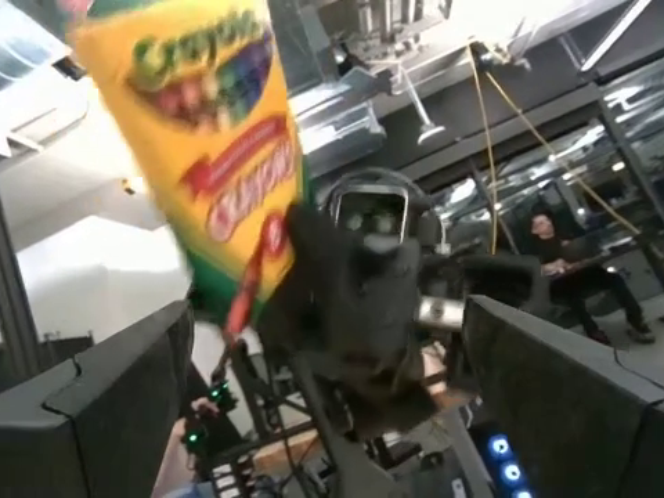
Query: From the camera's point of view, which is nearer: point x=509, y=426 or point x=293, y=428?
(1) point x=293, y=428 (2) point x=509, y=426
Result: (2) point x=509, y=426
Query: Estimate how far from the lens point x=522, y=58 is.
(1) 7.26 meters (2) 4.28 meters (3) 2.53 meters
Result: (2) 4.28 meters
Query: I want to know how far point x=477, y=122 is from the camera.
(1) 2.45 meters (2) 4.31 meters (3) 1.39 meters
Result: (2) 4.31 meters
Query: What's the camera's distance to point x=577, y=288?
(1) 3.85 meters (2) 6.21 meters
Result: (1) 3.85 meters
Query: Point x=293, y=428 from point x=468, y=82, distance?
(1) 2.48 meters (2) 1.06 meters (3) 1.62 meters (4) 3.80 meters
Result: (4) 3.80 meters
